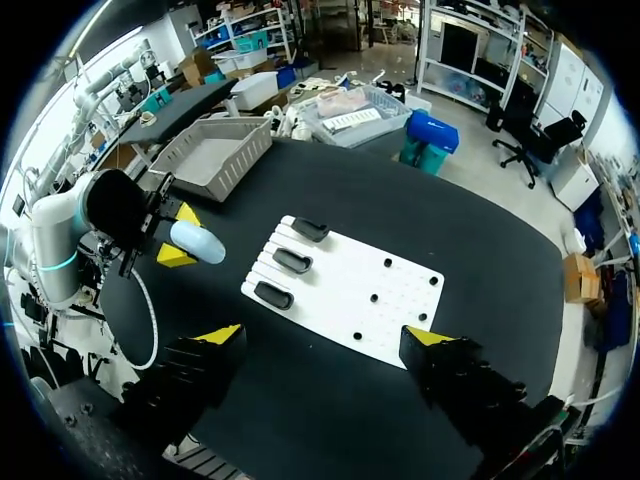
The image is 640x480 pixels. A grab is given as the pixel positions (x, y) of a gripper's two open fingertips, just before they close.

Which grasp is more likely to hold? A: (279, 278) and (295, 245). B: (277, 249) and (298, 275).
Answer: A

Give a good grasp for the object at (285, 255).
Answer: [[287, 278], [302, 252]]

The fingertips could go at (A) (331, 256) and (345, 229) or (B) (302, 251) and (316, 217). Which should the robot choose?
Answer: B

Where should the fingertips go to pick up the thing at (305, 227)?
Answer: [[304, 246], [318, 222]]

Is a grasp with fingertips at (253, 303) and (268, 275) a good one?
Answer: Yes

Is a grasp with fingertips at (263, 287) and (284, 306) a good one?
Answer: No

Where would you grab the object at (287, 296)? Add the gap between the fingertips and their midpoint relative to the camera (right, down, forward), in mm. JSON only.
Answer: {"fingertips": [[269, 312], [284, 284]], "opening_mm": 47, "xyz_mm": [-71, 71, 305]}

